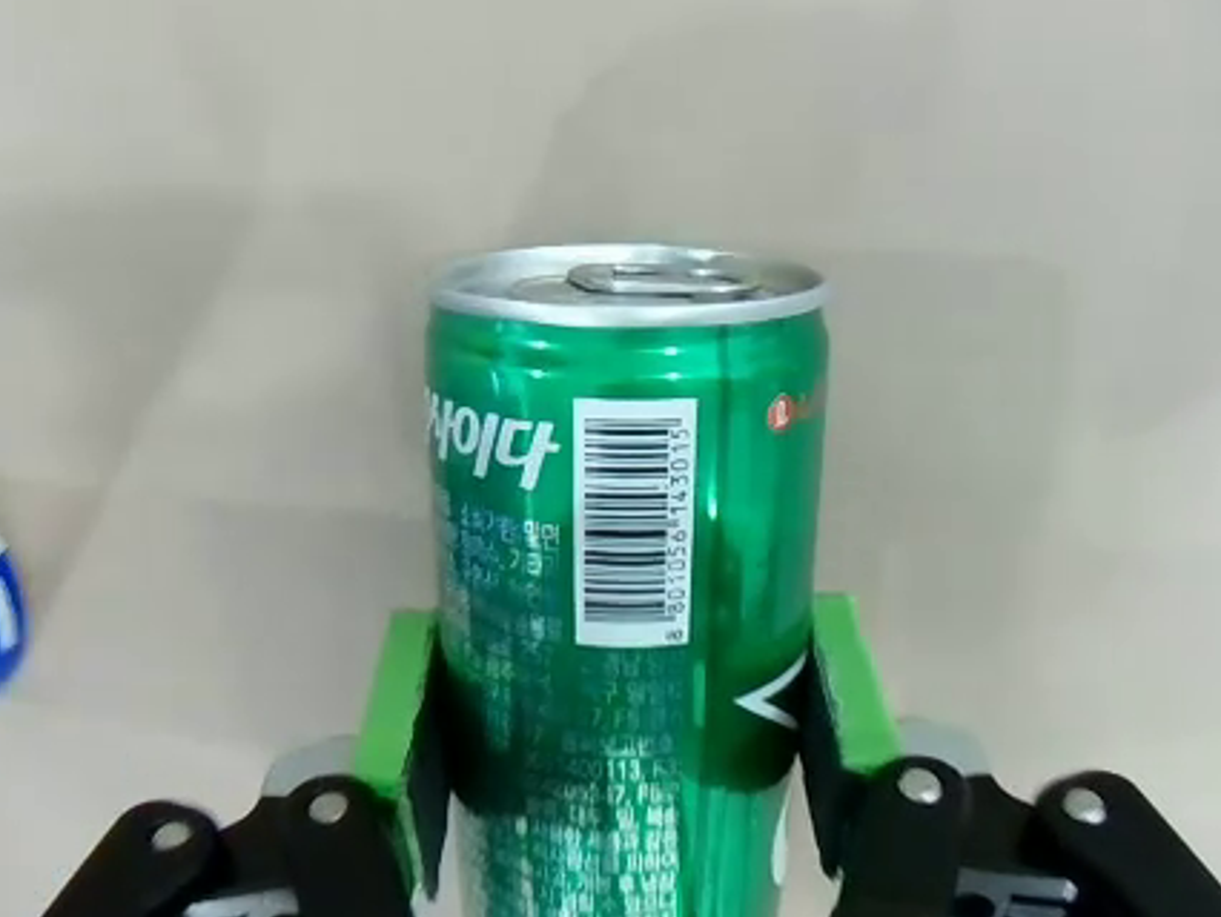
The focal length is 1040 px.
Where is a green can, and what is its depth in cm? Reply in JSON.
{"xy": [626, 396], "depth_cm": 11.1}
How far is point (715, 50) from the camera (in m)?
0.155
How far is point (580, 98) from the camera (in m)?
0.157
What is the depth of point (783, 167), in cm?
16.0
